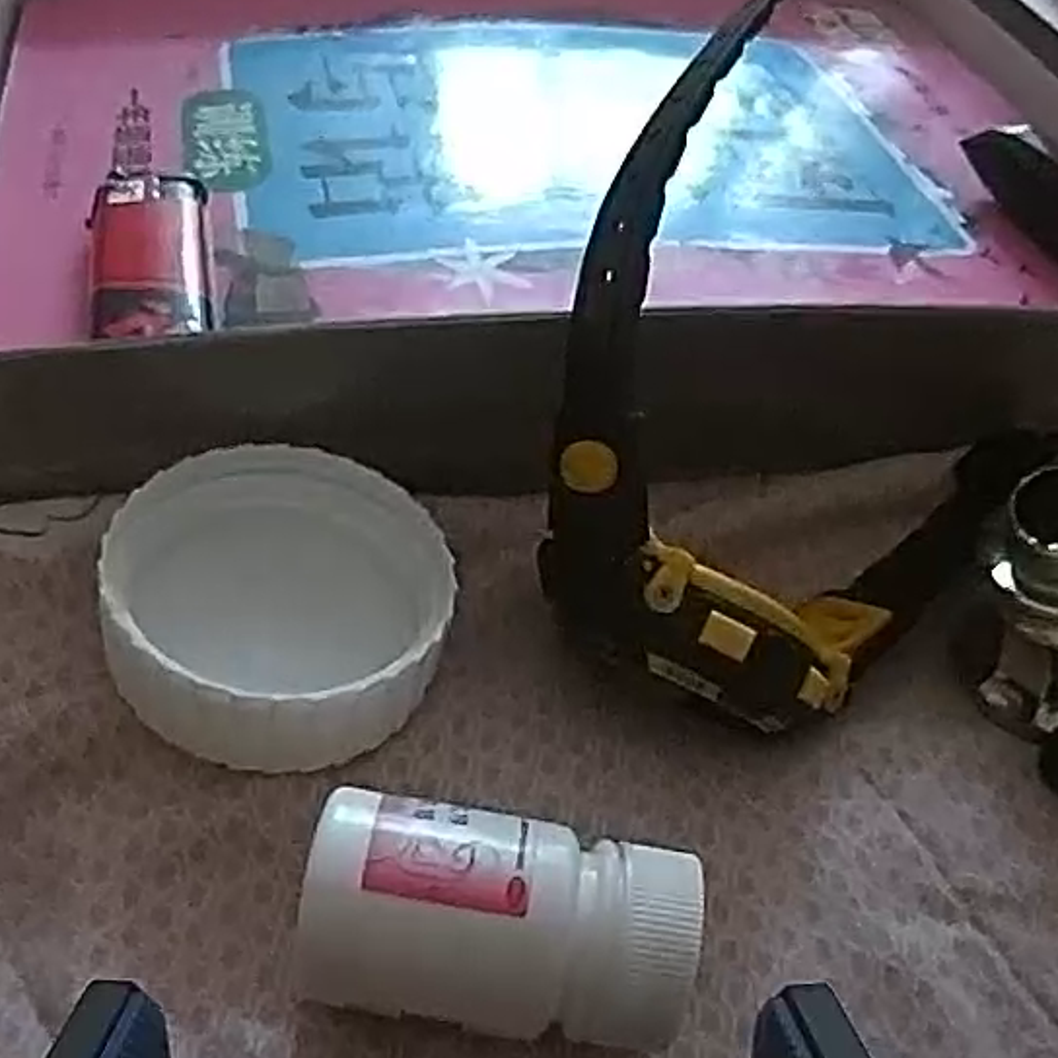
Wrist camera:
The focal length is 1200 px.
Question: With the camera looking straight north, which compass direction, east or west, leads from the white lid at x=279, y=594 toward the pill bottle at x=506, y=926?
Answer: east

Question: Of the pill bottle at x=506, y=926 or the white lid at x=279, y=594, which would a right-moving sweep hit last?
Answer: the pill bottle

